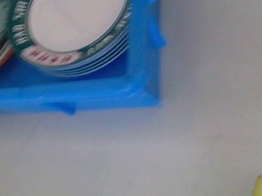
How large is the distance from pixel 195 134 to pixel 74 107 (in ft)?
0.410

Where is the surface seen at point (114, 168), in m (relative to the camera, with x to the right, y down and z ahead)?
(-0.017, 0.070, 0.282)

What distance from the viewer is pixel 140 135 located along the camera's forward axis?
28.2cm

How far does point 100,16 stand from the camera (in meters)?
0.311

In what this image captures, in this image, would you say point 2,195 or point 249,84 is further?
point 2,195

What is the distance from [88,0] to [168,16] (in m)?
0.096

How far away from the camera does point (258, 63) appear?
26.0 centimetres

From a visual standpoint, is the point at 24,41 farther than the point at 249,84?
Yes

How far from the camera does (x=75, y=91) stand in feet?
0.682

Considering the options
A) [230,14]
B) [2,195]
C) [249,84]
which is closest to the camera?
[249,84]

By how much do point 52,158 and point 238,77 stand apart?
21.1cm

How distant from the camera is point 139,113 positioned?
28.8 cm

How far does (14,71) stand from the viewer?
36.9 cm

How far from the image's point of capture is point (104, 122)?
11.85 inches

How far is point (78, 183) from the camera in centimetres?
29.2

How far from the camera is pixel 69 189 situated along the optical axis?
0.294 meters

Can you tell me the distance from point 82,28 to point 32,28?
7.1 cm

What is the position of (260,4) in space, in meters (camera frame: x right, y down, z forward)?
(0.123, -0.090, 0.274)

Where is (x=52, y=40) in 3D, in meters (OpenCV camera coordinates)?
(-0.094, -0.068, 0.327)

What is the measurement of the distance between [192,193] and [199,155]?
0.109 ft

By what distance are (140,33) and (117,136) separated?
0.412 ft

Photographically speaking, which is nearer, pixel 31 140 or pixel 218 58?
pixel 218 58

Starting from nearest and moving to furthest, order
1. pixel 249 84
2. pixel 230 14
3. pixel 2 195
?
pixel 249 84, pixel 230 14, pixel 2 195
